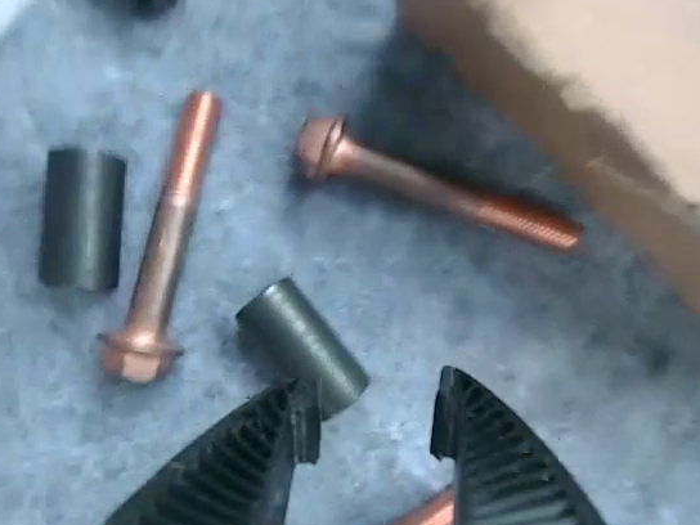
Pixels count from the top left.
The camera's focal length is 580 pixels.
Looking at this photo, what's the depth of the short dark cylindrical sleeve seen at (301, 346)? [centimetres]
14
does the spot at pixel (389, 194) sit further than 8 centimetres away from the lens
yep
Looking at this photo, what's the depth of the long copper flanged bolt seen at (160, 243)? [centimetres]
14
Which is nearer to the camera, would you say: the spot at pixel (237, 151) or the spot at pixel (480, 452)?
spot at pixel (480, 452)
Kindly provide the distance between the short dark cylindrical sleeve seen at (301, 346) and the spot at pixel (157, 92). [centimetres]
8
